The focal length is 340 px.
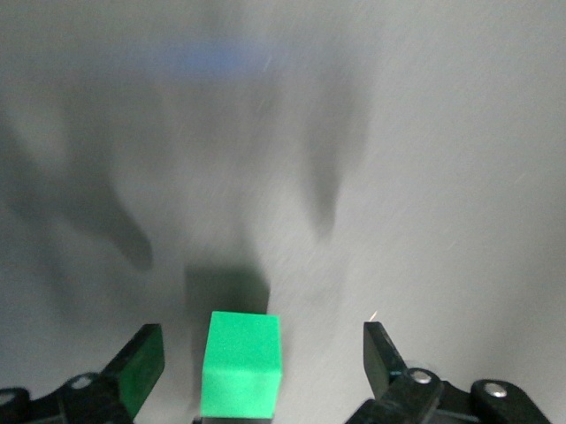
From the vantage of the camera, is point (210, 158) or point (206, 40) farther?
point (210, 158)

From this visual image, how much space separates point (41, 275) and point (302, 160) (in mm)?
137

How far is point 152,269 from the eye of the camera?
0.17 metres

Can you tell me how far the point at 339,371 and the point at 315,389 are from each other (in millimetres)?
23

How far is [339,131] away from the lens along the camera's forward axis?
0.478 feet

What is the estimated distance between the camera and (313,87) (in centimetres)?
13.5

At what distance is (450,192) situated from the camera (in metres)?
0.17

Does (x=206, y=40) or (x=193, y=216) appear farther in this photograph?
(x=193, y=216)

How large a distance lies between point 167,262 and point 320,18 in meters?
0.13

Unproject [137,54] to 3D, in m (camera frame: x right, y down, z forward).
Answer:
(-0.053, -0.058, 0.122)

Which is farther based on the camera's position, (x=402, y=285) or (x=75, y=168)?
(x=402, y=285)

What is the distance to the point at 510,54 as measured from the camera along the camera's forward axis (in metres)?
0.14

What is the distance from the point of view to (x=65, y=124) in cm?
13.1

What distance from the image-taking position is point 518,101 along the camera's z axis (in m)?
0.15

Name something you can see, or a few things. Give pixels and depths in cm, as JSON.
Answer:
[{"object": "green cube", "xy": [240, 362], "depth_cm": 15.3}]

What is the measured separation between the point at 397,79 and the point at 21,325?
0.22 metres

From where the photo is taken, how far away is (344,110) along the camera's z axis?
0.464 ft

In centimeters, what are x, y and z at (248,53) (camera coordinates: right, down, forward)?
(-1.4, -6.0, 12.6)
